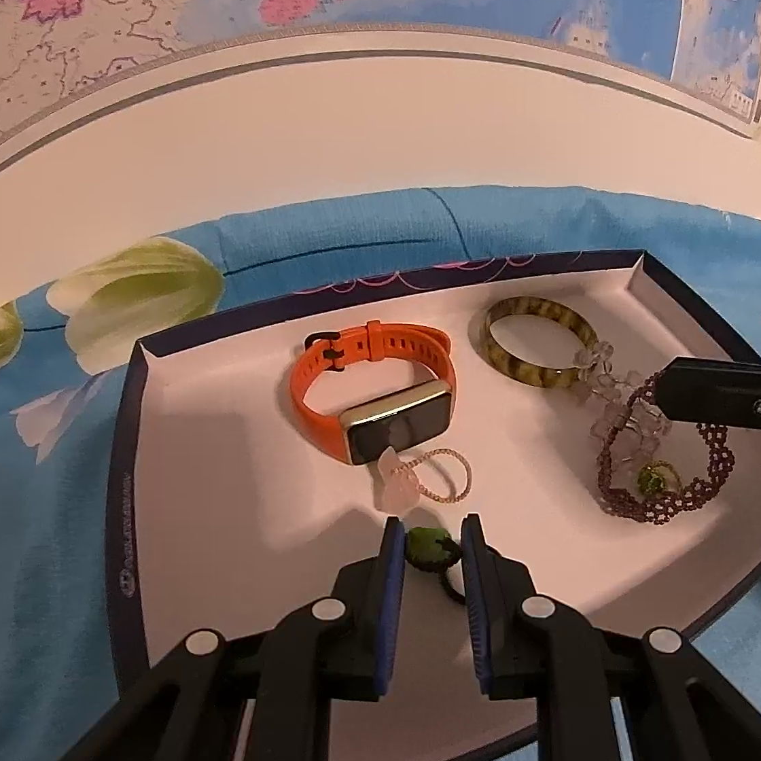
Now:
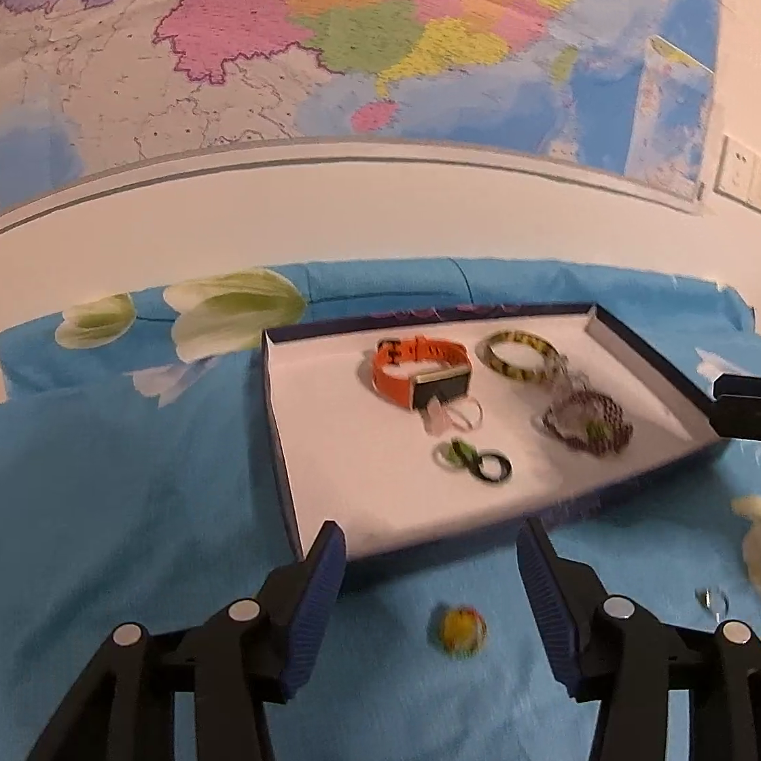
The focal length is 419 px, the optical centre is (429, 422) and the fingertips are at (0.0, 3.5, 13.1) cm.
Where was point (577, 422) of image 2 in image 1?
[628, 465]
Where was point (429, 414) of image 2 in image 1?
[379, 473]
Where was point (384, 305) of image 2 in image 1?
[330, 268]
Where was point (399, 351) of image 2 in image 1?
[340, 350]
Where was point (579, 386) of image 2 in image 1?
[629, 396]
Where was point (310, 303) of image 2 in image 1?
[228, 274]
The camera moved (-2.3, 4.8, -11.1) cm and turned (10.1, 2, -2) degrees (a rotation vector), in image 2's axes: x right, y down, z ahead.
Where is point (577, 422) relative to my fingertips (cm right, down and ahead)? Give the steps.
Match in image 1: (628, 465)
Lens distortion: large, but it has little effect on this depth
Corrected for the turn = (628, 465) rotated by (-10.1, -2, 2) degrees = (614, 547)
Shift in y = 547 - 422 = 125 px
Pixels from centre = 547 - 422 = 125 px
Depth = (focal length * move down - pixels from centre * move ahead) / shift = (419 * 4.8 - 125 * (-11.1)) / 125 = (2011.2 - (-1387.5)) / 125 = 3398.7 / 125 = 27.2 cm
Right of the camera ≈ 10.1 cm
Down from the camera ≈ 0.0 cm
Offset = (right, down, depth) - fingertips = (10.1, 0.0, 27.2) - (0.0, 3.5, 13.1) = (10.1, -3.5, 14.1) cm
Between the fingers? no
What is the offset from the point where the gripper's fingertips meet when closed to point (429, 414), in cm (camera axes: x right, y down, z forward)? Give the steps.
Match in image 1: (379, 473)
Lens distortion: small
Corrected for the turn = (379, 473) rotated by (-10.1, -2, 2) degrees = (359, 549)
Shift in y = 549 - 414 = 135 px
Pixels from centre = 549 - 422 = 127 px
Depth = (focal length * move down - pixels from centre * move ahead) / shift = (419 * 4.8 - 127 * (-11.1)) / 135 = (2011.2 - (-1409.7)) / 135 = 3420.9 / 135 = 25.3 cm
Right of the camera = (x - centre x) * depth / focal length = (429 - 429) * 25.3 / 419 = 0.0 cm
Down from the camera = (y - centre y) * depth / focal length = (414 - 422) * 25.3 / 419 = -0.5 cm
Offset = (right, down, depth) - fingertips = (0.0, -0.5, 25.3) - (0.0, 3.5, 13.1) = (0.0, -4.0, 12.2) cm
Between the fingers? no
